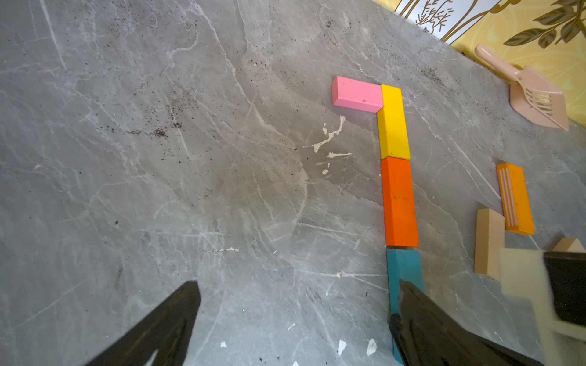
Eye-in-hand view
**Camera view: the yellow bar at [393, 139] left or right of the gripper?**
Right.

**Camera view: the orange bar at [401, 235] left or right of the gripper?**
Right.

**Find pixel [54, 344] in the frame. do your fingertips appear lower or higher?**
Higher.

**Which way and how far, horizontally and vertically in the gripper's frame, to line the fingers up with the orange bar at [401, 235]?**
10.8 centimetres right, 5.5 centimetres down.

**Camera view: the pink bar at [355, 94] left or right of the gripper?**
Right.

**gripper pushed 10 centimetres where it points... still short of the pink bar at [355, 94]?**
Yes.

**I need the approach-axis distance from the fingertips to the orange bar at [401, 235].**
Approx. 9.8 centimetres.

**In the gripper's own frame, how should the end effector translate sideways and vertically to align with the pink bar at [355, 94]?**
7.0 centimetres right, 6.1 centimetres up.

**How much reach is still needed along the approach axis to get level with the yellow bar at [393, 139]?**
Approx. 16.8 centimetres.

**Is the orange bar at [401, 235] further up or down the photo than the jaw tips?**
Up.

